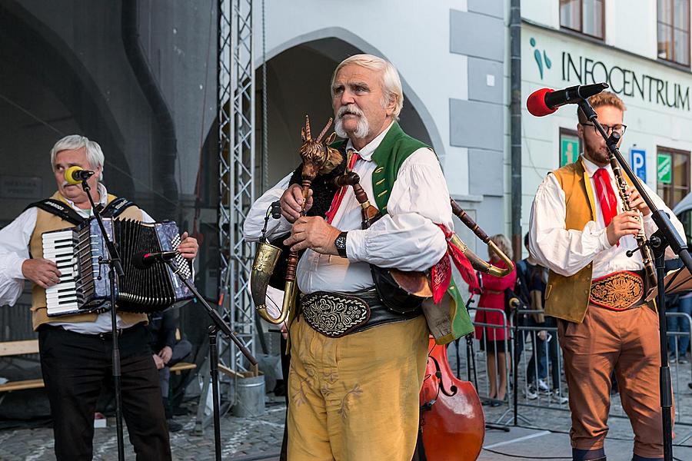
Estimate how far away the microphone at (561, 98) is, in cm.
330.7
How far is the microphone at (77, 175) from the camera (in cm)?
364.6
